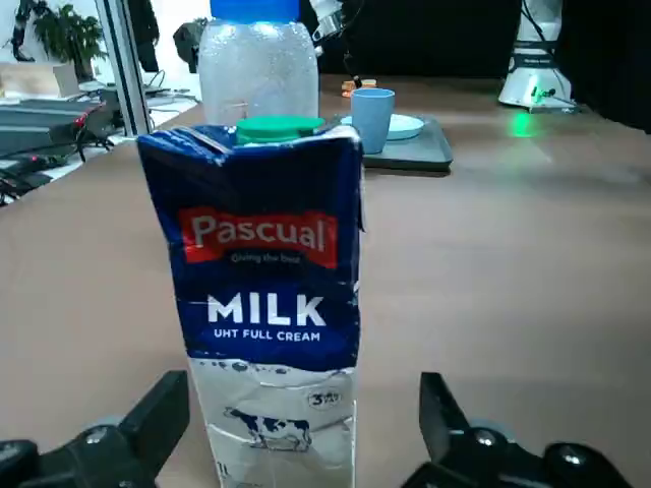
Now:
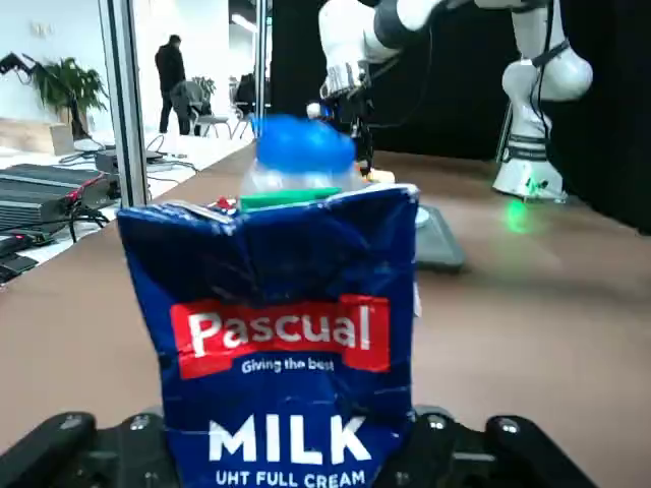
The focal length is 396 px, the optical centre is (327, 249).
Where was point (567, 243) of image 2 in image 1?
[566, 144]
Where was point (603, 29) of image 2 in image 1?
out of view
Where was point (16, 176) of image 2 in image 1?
[25, 109]
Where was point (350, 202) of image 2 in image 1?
moved
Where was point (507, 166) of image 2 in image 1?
[512, 76]
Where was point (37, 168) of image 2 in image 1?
[43, 102]
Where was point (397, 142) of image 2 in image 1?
[403, 66]
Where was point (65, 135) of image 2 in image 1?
[68, 75]
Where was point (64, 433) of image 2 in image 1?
on the gripper
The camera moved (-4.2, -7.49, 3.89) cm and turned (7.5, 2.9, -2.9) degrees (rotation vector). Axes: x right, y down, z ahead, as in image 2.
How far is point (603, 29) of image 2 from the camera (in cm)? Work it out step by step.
Match in image 1: out of view, so can't triangulate
Depth ≈ 117.8 cm
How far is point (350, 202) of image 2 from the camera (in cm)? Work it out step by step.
Match in image 1: it moved, so can't triangulate
Depth ≈ 7.7 cm
